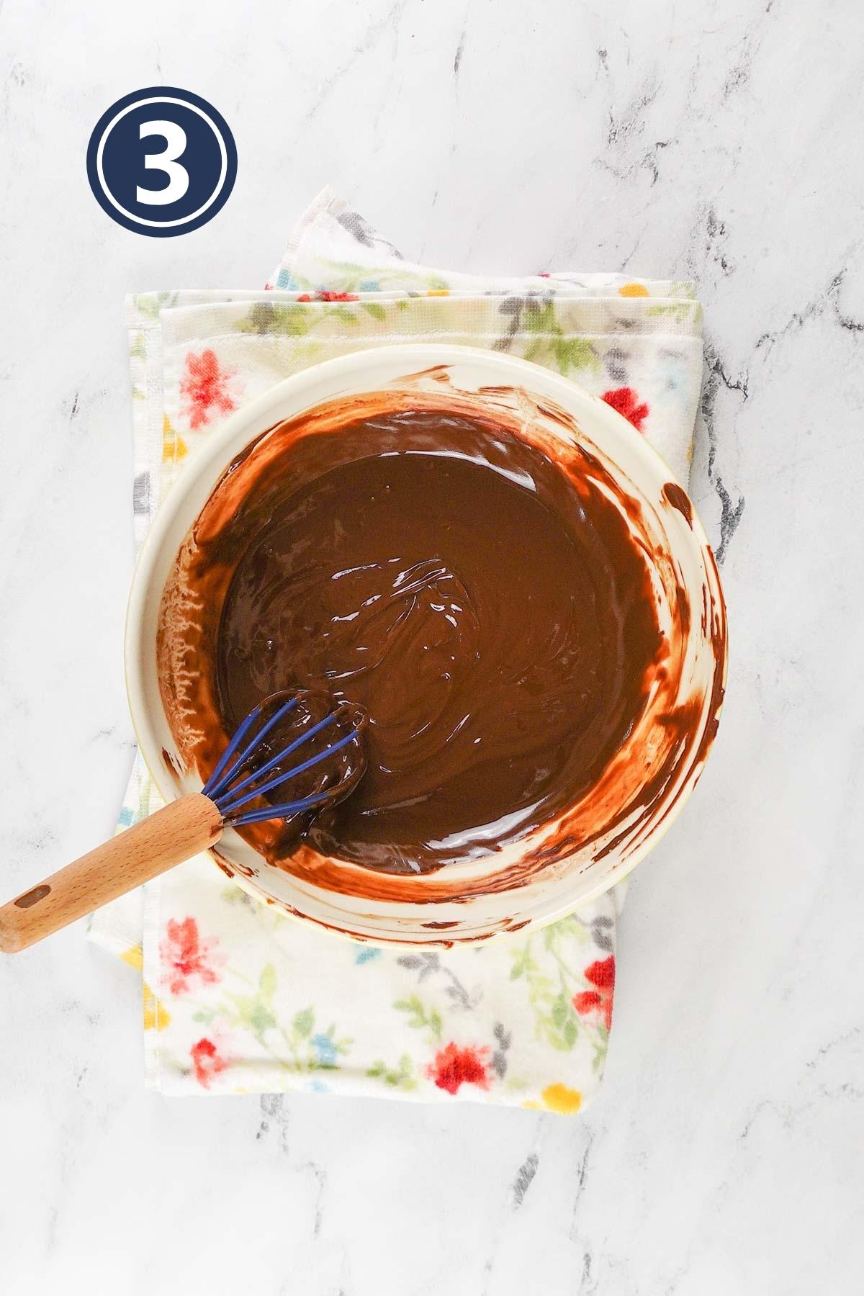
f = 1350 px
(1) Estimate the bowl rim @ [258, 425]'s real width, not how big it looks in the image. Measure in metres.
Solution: 0.233
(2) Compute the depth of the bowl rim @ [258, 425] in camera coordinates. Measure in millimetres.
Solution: 533
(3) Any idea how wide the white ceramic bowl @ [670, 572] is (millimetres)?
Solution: 240
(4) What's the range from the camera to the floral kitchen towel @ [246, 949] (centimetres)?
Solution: 59.7
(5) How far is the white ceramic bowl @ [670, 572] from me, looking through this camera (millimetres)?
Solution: 556
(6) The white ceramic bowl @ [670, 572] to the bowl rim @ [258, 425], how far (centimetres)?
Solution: 17.7
